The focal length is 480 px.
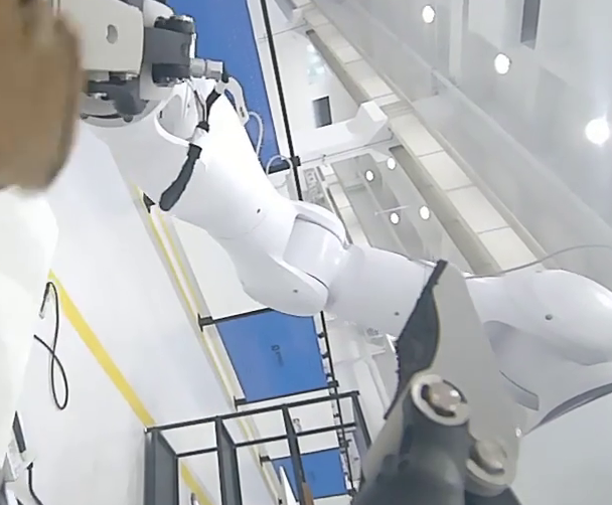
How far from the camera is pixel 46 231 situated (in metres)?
0.573

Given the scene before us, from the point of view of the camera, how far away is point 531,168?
5403 mm

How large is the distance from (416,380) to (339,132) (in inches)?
268.86

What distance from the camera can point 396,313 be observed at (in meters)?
0.526

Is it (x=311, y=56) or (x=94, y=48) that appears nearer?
(x=94, y=48)

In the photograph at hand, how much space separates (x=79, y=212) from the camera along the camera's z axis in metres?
2.146

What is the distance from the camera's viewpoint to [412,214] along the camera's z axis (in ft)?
21.283

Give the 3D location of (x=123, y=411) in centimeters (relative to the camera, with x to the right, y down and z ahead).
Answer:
(-84.5, 76.2, 216.2)

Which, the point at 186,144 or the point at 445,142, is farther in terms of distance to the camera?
the point at 445,142

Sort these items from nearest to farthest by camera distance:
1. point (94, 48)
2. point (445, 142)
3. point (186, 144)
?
1. point (94, 48)
2. point (186, 144)
3. point (445, 142)

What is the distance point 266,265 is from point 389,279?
0.134 m

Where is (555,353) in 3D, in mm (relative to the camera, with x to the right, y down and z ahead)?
(233, 96, 524)

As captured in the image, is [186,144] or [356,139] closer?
[186,144]

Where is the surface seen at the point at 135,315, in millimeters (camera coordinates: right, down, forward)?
(-958, 366, 2641)

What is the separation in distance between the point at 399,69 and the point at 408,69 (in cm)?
13.8

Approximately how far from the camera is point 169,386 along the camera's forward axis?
300.7 cm

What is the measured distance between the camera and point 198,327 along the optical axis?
3.895m

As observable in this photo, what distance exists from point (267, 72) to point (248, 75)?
27.3 centimetres

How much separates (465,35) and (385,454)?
6.309 meters

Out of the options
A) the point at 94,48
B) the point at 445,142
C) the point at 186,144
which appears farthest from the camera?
the point at 445,142

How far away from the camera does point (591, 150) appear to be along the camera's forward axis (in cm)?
482.5

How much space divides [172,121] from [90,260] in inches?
83.07

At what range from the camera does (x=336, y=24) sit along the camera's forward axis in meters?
6.993
